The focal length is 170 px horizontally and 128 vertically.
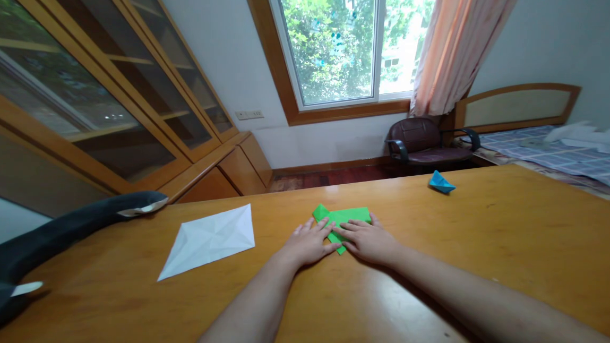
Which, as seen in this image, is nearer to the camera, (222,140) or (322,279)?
(322,279)

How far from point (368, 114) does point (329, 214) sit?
5.160 feet

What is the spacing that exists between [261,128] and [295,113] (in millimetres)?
395

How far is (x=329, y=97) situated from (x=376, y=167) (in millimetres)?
4073

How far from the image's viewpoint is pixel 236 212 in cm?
56.1

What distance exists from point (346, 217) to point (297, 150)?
1493 mm

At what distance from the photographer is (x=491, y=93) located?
1302 millimetres

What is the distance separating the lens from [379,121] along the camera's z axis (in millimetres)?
1652

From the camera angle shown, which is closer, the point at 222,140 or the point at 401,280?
the point at 401,280

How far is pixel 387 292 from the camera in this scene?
0.259 m

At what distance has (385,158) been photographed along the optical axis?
1.875 metres

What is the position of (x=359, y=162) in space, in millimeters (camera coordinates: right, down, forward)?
(640, -137, 1905)

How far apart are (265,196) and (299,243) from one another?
314 mm

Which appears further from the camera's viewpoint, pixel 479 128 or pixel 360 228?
pixel 479 128

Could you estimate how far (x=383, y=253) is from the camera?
28.5 cm

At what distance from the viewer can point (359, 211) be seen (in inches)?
17.67

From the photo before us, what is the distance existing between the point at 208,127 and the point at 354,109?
1244 millimetres

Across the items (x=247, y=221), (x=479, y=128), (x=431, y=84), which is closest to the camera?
(x=247, y=221)

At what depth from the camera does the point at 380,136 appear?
5.697 feet

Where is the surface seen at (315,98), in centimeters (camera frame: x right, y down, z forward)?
(30.4, -254.8, 450.6)

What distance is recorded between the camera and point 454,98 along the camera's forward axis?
1.333 meters

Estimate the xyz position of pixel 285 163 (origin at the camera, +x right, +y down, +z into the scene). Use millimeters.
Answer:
(-211, -115, 1964)

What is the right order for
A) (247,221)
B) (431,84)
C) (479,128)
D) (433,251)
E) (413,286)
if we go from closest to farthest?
(413,286) < (433,251) < (247,221) < (431,84) < (479,128)
